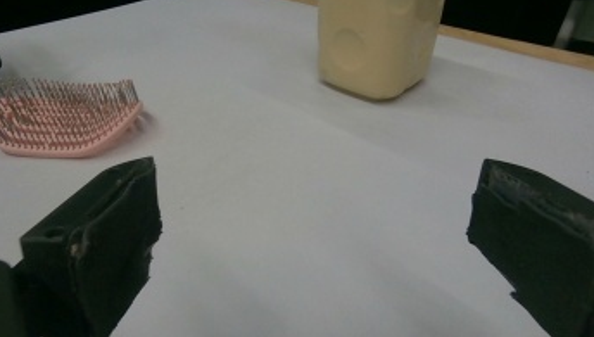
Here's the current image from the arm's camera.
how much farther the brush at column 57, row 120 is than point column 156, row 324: 10.9 centimeters
